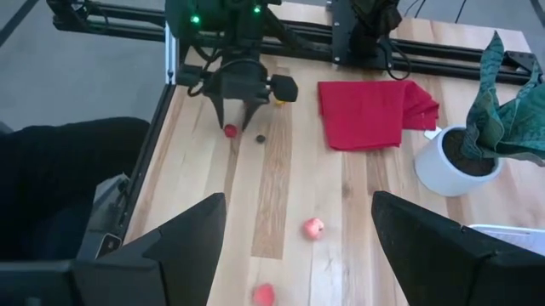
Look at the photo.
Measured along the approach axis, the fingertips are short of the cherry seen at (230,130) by 36.7cm.
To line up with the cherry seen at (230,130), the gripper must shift left.
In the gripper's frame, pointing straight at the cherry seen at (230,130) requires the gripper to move down.
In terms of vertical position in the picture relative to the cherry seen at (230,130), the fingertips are further down.
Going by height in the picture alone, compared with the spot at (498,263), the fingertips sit higher.
